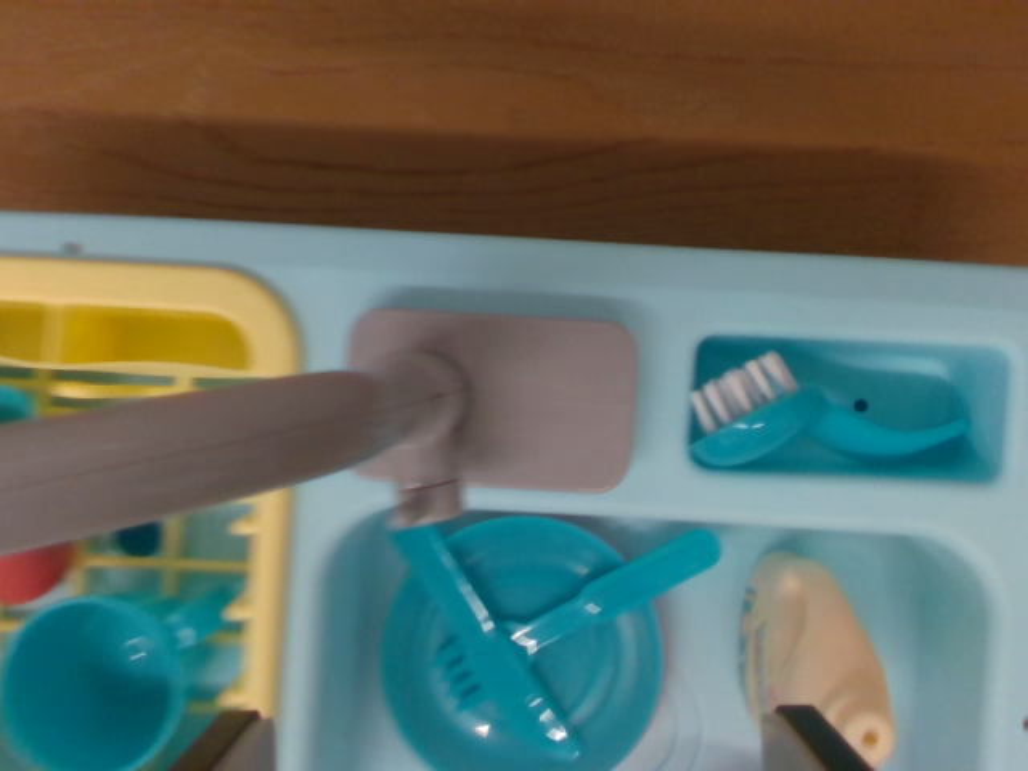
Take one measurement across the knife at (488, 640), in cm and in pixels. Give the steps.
Actual size ≈ 1.5 cm
Edge pixels: (467, 655), (503, 631)
Size in pixels = √((503 - 467)² + (655 - 631)²) = 43 px
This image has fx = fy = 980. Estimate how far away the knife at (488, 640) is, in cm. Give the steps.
Depth = focal length × actual size / size in pixels = 980 × 1.5 / 43 = 34.2 cm
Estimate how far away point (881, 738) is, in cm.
25.3
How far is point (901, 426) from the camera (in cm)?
33.2
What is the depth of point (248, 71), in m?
0.39
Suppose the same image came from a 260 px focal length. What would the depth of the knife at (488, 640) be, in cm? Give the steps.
Depth = focal length × actual size / size in pixels = 260 × 1.5 / 43 = 9.1 cm
